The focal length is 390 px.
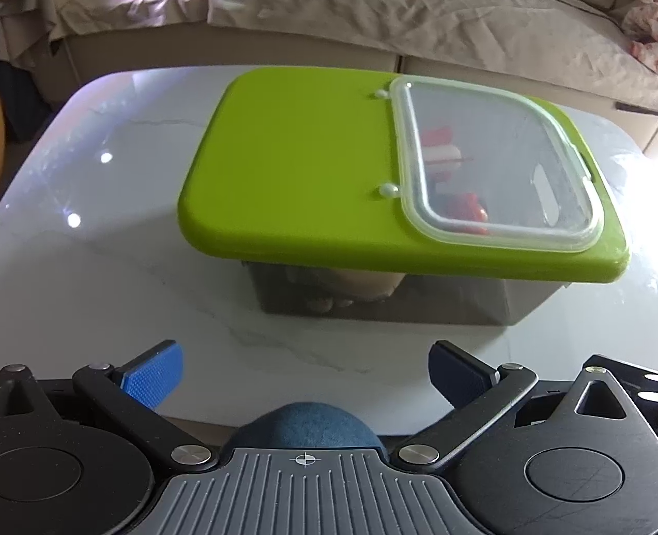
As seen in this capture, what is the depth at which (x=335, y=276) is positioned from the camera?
314 mm

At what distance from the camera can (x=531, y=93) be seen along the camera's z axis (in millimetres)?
1009

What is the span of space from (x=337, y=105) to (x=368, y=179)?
0.10 m

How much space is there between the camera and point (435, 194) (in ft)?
0.89

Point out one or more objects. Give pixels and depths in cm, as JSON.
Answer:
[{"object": "grey storage box", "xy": [386, 301], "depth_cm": 35.7}, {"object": "green lid", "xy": [292, 165], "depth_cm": 28.3}, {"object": "white marble table", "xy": [95, 237], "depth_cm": 41.0}, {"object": "beige cover", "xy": [355, 1], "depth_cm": 84.3}]

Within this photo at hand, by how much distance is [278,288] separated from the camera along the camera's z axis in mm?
338

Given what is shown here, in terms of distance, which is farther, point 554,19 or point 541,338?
point 554,19

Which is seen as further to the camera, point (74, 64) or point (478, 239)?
point (74, 64)

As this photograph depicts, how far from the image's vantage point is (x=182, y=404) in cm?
32.3

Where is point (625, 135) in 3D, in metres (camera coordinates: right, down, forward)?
(0.669, -0.281, 0.638)

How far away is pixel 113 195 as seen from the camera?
0.45 m

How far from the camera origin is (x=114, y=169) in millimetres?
471

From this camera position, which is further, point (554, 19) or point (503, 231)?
point (554, 19)

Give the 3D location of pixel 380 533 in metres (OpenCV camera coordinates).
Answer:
(0.008, 0.038, 0.046)

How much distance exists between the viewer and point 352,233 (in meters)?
0.25

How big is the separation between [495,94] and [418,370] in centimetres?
29.2

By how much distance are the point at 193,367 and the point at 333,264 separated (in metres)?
0.18

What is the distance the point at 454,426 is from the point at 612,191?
0.67 m
